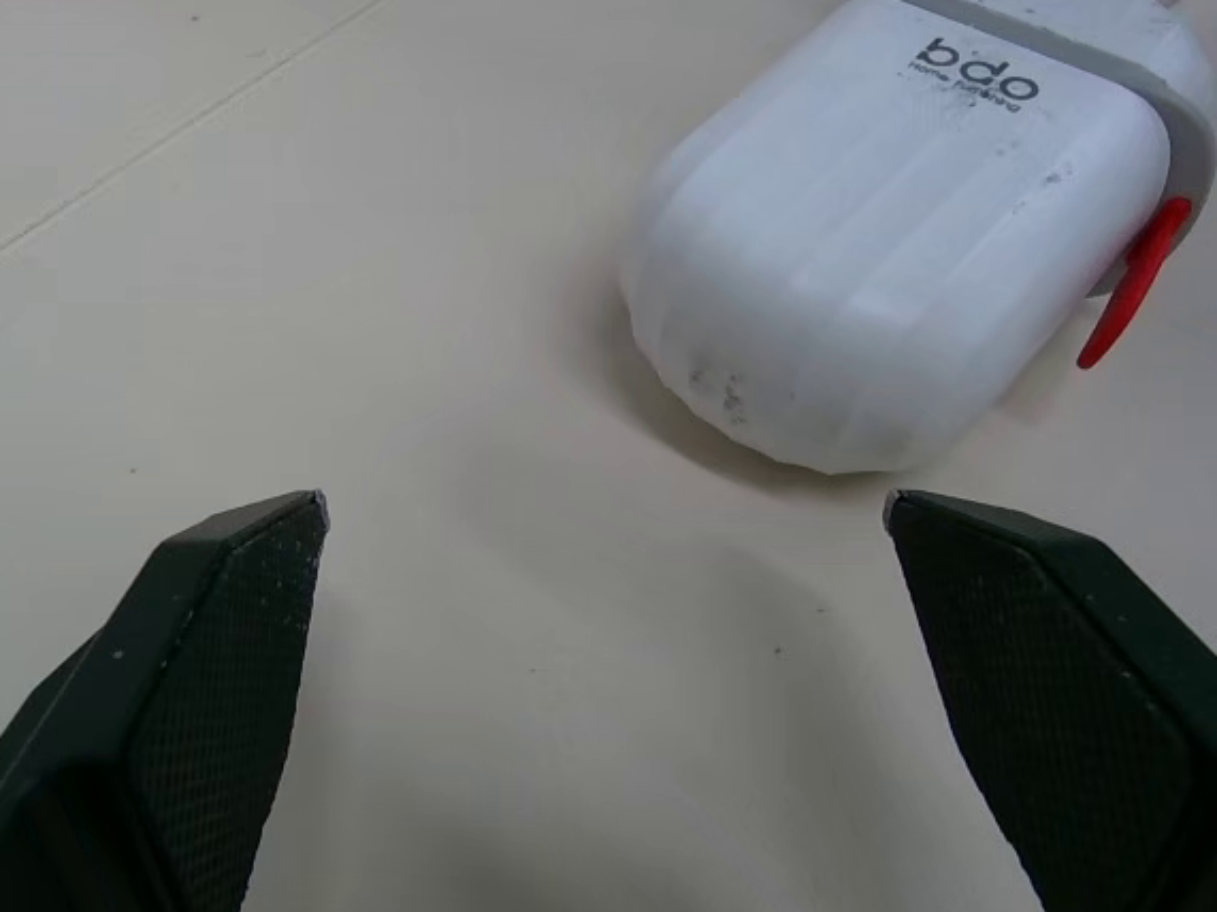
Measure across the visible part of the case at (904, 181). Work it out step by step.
Real size ≈ 6.0 cm
Endpoints: (792, 49), (1044, 345)
Size in the image = √((1044 − 792)² + (345 − 49)²) = 389 px
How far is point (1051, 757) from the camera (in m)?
0.070
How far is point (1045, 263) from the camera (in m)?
0.111
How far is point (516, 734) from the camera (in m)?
0.105
